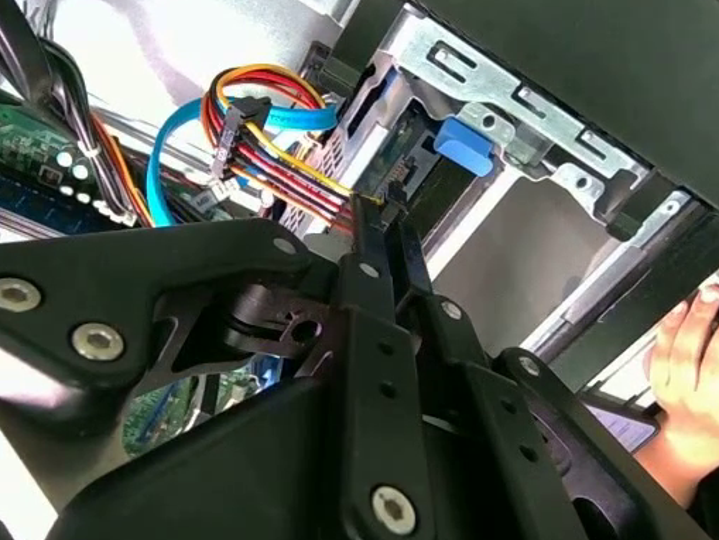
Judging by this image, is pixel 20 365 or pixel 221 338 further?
pixel 221 338

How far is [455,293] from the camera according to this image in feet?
0.931

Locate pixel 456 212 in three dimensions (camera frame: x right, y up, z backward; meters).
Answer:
(0.030, 0.018, -0.174)

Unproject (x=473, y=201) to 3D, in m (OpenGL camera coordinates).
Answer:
(0.035, 0.021, -0.173)

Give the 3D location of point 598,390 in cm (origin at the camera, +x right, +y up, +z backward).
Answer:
(19.0, -9.6, -45.2)

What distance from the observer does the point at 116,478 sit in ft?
0.204

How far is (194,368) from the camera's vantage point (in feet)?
0.364

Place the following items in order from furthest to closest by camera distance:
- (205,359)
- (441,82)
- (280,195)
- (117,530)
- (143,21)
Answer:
(143,21) > (280,195) > (441,82) > (205,359) > (117,530)

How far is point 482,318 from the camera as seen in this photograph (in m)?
0.254

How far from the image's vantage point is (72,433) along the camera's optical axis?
0.070 meters

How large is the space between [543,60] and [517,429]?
8.5 cm

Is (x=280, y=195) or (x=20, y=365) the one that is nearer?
(x=20, y=365)

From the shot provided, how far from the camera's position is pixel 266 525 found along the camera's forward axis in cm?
6.5

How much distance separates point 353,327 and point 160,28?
0.800 ft

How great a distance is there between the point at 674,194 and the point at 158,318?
14.3 cm

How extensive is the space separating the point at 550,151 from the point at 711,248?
54 mm

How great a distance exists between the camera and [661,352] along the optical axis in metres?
0.414

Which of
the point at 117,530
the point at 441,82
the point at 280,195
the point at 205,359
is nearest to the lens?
the point at 117,530

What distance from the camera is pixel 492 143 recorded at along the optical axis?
0.158m

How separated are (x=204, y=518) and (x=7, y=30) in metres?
0.164

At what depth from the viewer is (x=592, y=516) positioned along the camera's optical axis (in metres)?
0.105

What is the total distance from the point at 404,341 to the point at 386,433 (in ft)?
0.082

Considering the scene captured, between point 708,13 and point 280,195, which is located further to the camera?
point 280,195
